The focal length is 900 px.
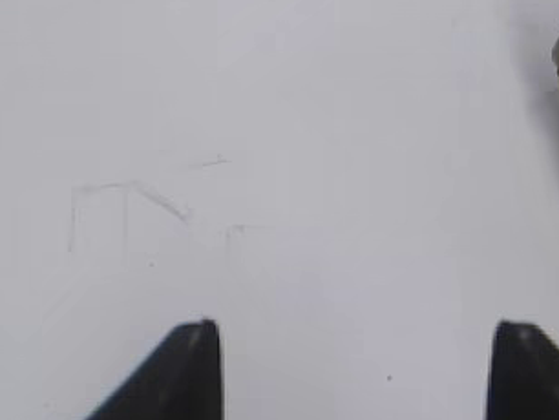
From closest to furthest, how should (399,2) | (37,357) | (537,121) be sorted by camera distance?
(37,357)
(537,121)
(399,2)

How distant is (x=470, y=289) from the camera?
1.317 ft

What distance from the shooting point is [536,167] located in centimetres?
44.1

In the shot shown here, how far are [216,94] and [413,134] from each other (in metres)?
0.110

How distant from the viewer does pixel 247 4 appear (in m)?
0.532

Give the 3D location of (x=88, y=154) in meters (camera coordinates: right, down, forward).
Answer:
(-0.098, -0.029, 0.468)

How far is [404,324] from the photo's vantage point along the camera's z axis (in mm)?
394

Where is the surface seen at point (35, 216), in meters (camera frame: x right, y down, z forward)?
(-0.118, 0.003, 0.446)

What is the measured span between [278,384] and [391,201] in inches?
4.24

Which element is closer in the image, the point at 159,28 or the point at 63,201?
the point at 63,201

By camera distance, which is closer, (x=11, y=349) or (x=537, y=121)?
(x=11, y=349)

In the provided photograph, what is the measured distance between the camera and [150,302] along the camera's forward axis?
16.18 inches

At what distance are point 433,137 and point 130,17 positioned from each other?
0.650 feet

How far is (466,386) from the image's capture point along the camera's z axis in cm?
37.5

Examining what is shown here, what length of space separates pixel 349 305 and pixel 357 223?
45 millimetres

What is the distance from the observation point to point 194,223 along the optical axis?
43.5 cm

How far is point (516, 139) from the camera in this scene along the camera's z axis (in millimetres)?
452

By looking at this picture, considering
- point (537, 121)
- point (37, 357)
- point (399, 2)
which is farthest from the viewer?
point (399, 2)

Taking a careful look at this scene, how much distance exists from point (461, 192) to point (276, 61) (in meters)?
0.134

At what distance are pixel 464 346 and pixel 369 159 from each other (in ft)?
0.366

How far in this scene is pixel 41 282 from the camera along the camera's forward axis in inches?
16.62

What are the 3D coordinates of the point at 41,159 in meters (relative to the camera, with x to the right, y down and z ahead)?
(-0.121, -0.026, 0.467)
